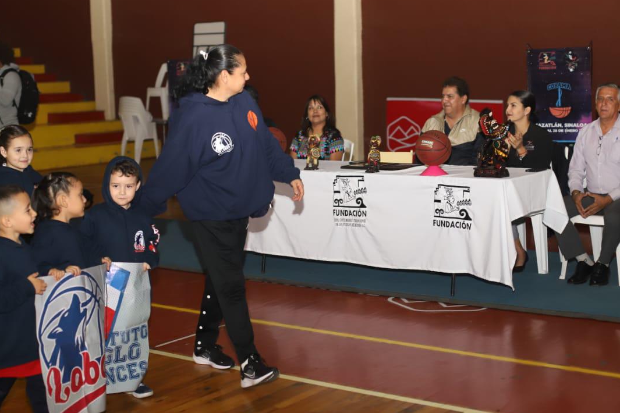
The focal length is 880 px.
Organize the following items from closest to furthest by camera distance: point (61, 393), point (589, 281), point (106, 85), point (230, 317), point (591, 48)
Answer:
point (61, 393)
point (230, 317)
point (589, 281)
point (591, 48)
point (106, 85)

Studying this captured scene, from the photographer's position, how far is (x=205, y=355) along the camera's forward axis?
4.69 metres

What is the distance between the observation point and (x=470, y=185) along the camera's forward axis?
5.59 m

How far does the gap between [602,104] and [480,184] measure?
1.30m

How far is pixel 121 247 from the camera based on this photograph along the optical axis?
3923 mm

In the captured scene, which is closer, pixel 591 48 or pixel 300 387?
pixel 300 387

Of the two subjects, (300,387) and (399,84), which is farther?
(399,84)

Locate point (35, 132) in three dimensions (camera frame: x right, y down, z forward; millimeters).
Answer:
(-4324, -1171, 13795)

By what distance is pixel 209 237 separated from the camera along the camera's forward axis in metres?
4.24

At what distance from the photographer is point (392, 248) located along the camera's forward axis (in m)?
5.99

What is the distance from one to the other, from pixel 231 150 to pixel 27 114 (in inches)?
226

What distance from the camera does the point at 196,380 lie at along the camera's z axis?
4.44m

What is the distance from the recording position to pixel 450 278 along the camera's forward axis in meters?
6.31

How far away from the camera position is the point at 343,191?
6.15m

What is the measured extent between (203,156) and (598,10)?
26.2ft

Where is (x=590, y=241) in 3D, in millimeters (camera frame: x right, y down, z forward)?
(2436, 306, 7674)

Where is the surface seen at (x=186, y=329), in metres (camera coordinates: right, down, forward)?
(-0.76, 0.75, 5.37)

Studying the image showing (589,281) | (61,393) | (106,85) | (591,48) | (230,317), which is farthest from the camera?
(106,85)

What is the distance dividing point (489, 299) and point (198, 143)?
254cm

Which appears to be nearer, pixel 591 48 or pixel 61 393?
pixel 61 393

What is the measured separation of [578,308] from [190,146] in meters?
2.76

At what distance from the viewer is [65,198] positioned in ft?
11.9

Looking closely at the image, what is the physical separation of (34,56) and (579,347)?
1363 cm
